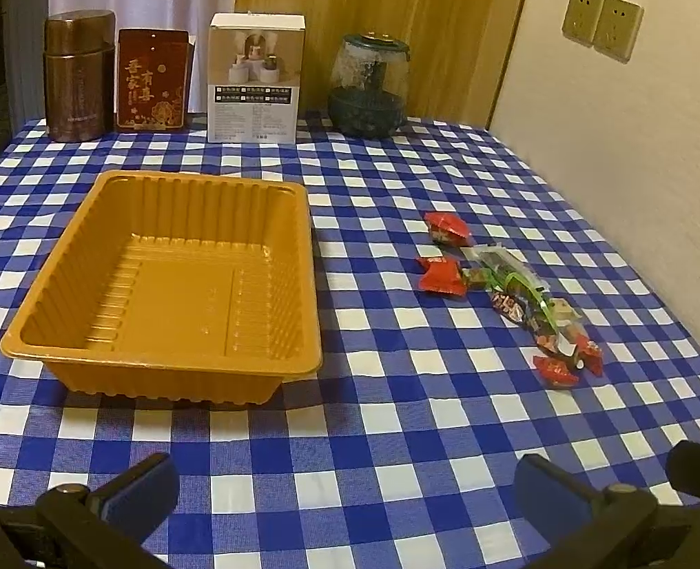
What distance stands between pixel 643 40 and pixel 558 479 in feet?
2.30

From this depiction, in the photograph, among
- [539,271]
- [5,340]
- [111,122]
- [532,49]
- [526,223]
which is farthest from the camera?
[532,49]

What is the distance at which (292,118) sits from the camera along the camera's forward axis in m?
0.73

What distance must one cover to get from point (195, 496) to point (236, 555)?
0.05m

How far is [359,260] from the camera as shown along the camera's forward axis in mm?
534

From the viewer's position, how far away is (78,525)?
7.2cm

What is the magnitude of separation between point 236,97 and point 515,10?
1.790 feet

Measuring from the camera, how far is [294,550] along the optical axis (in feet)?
0.89

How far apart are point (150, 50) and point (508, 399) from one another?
2.149 feet

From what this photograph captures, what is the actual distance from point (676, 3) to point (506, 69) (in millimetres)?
428

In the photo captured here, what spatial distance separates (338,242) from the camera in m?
0.56

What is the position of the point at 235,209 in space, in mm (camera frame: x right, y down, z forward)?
(-116, -78, 514)

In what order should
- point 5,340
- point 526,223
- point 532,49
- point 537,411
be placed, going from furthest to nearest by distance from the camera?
point 532,49 > point 526,223 > point 537,411 > point 5,340

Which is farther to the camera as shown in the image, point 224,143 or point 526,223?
point 224,143

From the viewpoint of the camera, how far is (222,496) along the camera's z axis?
0.29m

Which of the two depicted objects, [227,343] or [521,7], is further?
[521,7]

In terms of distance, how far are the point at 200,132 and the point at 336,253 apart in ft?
1.21

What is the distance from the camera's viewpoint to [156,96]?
0.70m

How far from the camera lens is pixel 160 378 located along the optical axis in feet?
1.05

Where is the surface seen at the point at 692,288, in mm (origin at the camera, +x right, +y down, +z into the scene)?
(416, -5, 525)

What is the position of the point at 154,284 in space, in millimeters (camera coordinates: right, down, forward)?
(-180, -3, 453)

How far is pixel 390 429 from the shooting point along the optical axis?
1.179ft

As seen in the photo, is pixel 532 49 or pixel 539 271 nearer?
pixel 539 271
